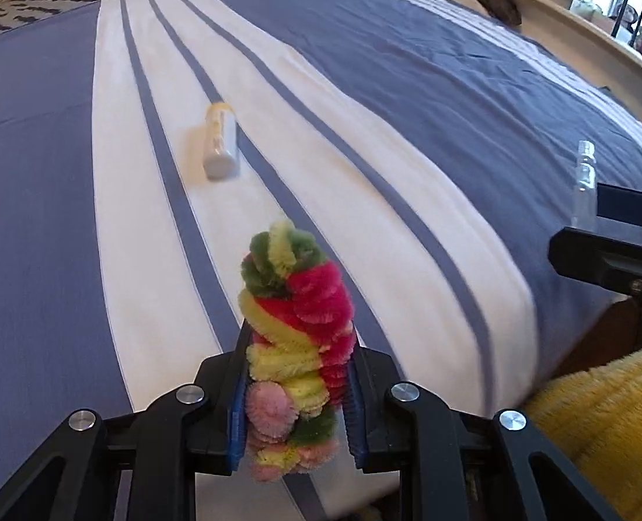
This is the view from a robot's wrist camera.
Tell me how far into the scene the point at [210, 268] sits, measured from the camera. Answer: ~156 mm
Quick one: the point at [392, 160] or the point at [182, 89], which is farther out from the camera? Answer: the point at [182, 89]
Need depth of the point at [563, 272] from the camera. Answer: ~113 mm
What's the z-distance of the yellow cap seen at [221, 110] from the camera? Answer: ~208 mm
